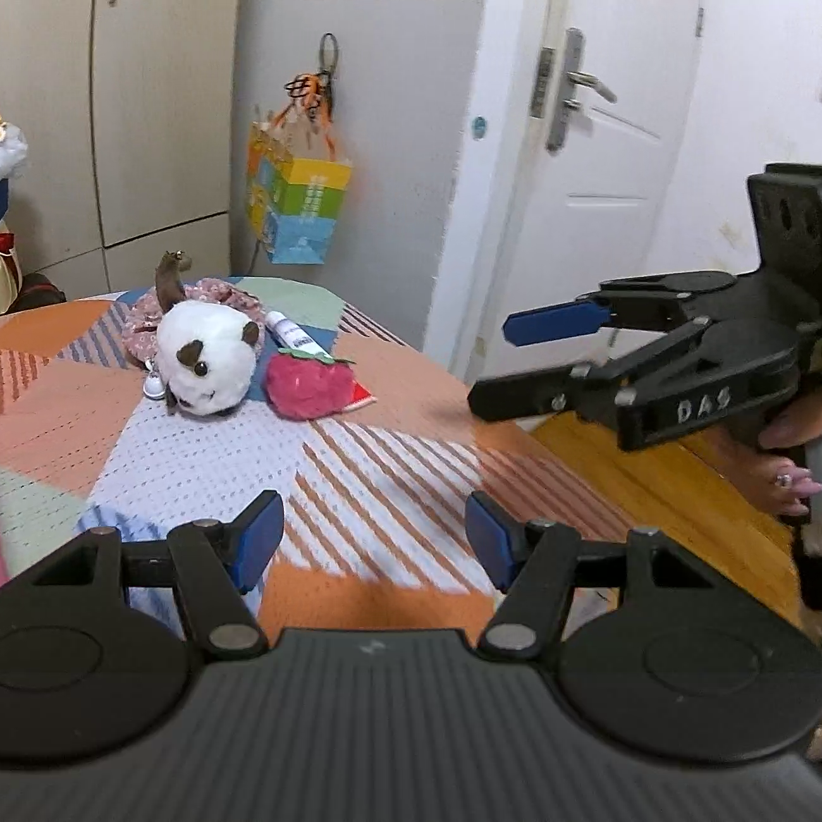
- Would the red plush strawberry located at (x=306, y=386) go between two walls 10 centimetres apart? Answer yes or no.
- Yes.
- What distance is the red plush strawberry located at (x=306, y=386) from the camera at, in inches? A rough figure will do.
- About 12 inches.
